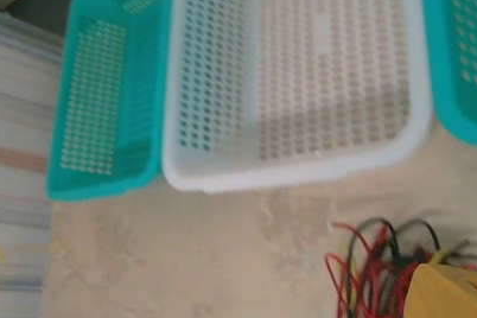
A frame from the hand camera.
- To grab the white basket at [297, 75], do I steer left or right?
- Right
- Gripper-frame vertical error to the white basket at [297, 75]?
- Down by 4.5 inches
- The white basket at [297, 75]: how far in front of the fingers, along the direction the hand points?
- 15.9 inches
